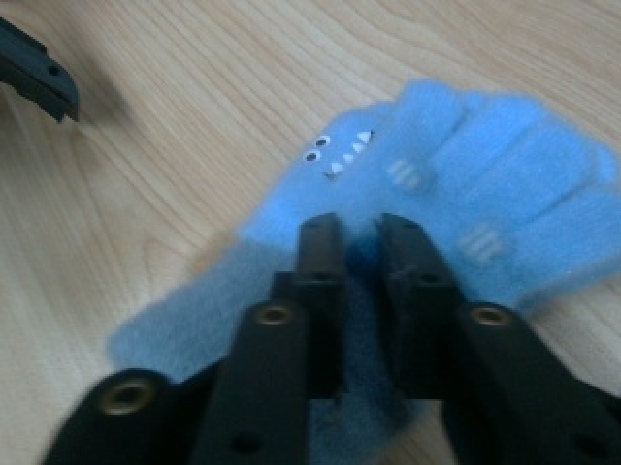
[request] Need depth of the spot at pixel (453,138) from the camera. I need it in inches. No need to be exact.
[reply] 4 inches
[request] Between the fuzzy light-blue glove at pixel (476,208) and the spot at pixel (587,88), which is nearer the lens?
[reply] the fuzzy light-blue glove at pixel (476,208)
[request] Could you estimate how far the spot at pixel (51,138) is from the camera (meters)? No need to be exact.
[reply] 0.16 meters
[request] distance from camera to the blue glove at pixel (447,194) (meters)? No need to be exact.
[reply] 0.10 meters
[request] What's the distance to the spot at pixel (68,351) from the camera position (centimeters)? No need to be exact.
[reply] 13 centimeters
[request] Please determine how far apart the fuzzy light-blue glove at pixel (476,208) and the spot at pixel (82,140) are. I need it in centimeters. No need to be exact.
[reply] 14 centimeters
